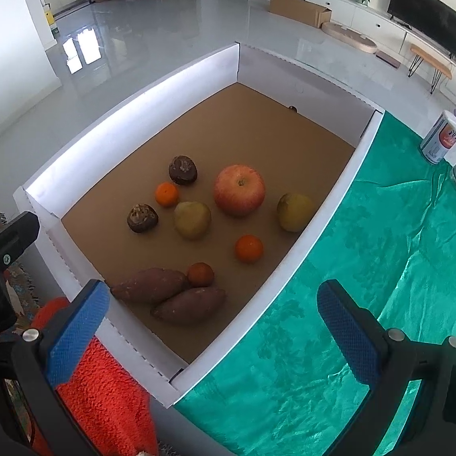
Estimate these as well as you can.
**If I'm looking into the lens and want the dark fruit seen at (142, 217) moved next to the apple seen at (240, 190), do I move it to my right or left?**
Left

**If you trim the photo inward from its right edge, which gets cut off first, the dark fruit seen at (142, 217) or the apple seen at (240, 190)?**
The apple

